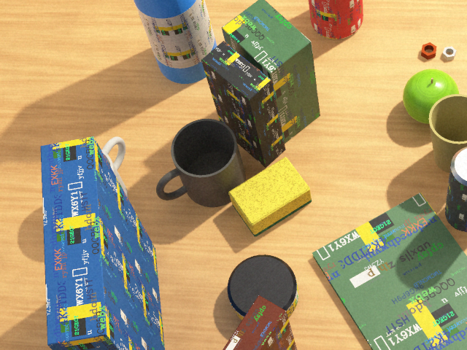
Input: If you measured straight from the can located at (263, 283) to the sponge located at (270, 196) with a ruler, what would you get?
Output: The distance from the can located at (263, 283) to the sponge located at (270, 196) is 0.11 metres.
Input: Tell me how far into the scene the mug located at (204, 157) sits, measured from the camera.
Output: The depth of the mug located at (204, 157) is 1.30 metres.
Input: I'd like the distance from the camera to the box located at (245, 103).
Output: The range from the camera to the box located at (245, 103) is 1.15 metres.
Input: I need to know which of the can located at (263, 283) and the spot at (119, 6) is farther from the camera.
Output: Comparing how far the can located at (263, 283) and the spot at (119, 6) are from the camera, the farther is the spot at (119, 6).
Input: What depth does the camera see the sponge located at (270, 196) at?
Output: The depth at the sponge located at (270, 196) is 1.22 metres.
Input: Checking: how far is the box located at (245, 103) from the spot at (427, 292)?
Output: The estimated distance from the spot at (427, 292) to the box located at (245, 103) is 0.32 metres.
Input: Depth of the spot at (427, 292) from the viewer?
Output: The distance from the camera to the spot at (427, 292) is 1.16 metres.
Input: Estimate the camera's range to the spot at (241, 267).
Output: In camera coordinates, the spot at (241, 267) has a depth of 1.18 metres.
